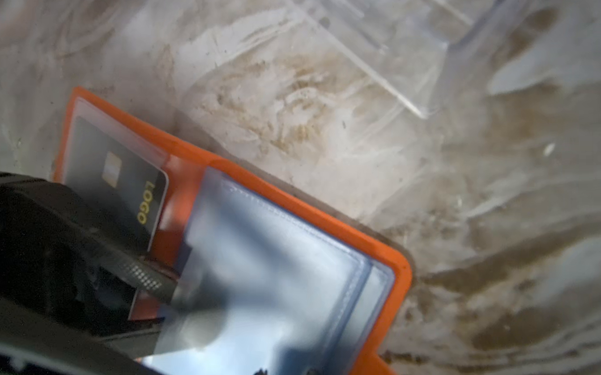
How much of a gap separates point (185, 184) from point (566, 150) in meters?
0.109

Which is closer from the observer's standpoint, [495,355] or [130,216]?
[495,355]

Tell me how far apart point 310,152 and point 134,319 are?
86mm

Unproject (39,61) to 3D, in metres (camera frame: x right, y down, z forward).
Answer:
(-0.136, -0.061, 0.156)

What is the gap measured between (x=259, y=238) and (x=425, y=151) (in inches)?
2.21

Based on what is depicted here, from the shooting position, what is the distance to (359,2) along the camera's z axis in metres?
0.097

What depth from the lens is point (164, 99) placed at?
12.5 cm

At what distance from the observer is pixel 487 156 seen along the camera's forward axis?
0.084 m

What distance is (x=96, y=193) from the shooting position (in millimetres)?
109

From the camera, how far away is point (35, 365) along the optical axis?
54 millimetres

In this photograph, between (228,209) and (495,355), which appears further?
(228,209)

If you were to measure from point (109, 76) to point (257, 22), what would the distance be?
76 mm

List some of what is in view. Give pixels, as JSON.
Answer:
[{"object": "clear sleeve", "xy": [271, 275]}]

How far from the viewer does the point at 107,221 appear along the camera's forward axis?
0.343 ft

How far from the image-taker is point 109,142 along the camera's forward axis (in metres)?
0.106

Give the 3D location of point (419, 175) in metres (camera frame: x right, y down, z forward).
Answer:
(0.034, -0.003, 0.089)

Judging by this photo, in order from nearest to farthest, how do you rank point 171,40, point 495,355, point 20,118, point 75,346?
point 75,346, point 495,355, point 171,40, point 20,118

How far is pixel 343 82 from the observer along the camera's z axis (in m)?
0.098
